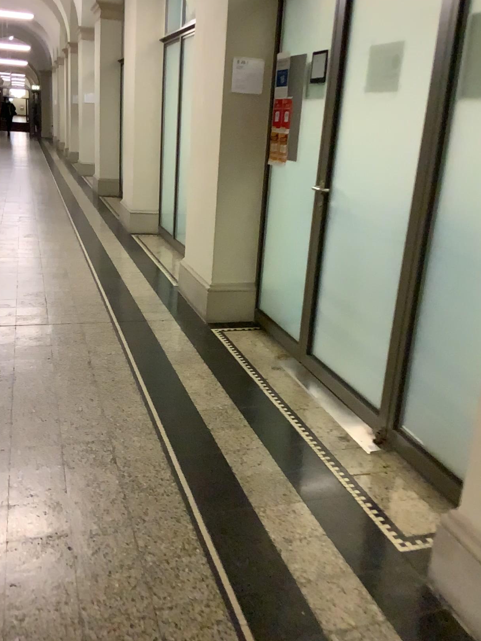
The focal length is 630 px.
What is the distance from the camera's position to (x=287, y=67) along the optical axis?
380cm

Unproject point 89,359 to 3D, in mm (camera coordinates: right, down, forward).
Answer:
(-845, 216, 3505)

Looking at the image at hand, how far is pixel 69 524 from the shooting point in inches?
83.2

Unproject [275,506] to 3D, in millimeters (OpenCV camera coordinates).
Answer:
(127, 675, 2297)

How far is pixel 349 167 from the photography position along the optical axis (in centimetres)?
322

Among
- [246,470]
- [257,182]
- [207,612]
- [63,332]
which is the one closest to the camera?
[207,612]

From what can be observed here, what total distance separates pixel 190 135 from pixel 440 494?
314cm

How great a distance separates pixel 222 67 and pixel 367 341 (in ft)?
6.97

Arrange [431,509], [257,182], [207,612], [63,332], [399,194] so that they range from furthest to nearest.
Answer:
[257,182], [63,332], [399,194], [431,509], [207,612]

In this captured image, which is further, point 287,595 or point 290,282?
point 290,282

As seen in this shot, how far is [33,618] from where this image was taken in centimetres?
172

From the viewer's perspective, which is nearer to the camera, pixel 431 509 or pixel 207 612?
pixel 207 612

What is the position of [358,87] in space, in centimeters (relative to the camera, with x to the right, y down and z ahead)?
(59, -116, 309)

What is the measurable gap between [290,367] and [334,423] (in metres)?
0.68

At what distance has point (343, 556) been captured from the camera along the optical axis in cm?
205

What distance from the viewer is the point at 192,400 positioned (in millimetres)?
3110

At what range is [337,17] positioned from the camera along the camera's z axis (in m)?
3.11

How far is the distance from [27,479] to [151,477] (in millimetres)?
458

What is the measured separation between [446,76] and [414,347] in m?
1.11

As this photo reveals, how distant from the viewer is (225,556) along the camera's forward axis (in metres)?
2.02

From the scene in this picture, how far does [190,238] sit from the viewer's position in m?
4.76

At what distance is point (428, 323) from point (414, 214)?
452 millimetres

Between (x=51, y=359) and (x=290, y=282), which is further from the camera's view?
(x=290, y=282)
